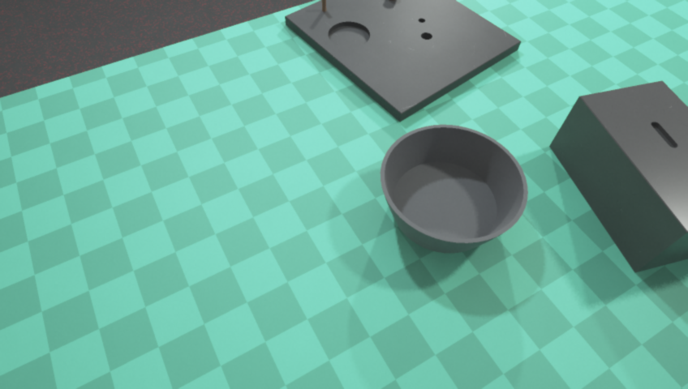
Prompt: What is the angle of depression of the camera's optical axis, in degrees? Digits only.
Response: 56

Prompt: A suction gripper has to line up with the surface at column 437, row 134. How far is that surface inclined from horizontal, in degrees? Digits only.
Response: 74

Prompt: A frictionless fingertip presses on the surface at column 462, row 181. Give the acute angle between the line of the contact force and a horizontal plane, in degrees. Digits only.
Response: 90

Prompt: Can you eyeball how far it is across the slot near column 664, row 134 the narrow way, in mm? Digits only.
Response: 6

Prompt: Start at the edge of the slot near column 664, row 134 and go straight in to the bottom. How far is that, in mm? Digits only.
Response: 3

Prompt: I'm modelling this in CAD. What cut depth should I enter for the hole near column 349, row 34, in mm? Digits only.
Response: 5

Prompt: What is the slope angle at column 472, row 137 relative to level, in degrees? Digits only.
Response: 74

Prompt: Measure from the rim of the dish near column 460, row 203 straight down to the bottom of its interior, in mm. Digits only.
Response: 27

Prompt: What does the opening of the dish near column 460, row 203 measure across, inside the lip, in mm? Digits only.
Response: 87

